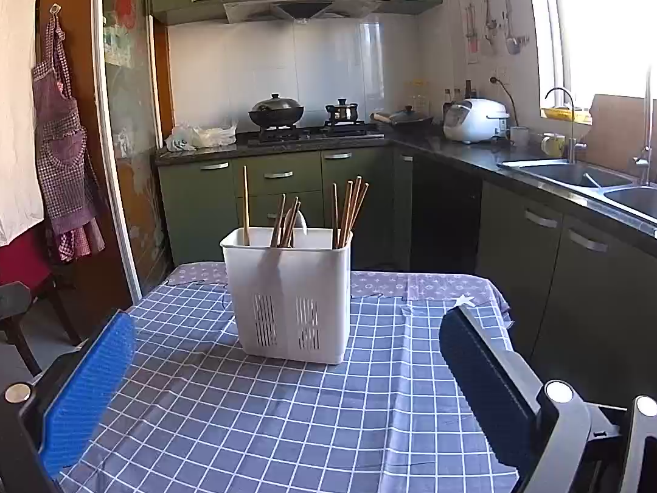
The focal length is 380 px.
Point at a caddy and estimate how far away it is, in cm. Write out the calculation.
Position in the image: (291, 299)
Edges: (223, 256), (350, 272)
Apparent size = √((350 - 223)² + (272 - 256)²) = 128 px
Real size ≈ 14.3 cm
Distance = focal length × real size / apparent size = 380 × 14.3 / 128 = 42.5 cm
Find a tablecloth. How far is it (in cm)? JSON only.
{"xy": [287, 467], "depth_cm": 28.7}
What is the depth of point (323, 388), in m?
0.39
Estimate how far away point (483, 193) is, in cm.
111.7
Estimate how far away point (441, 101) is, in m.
2.15
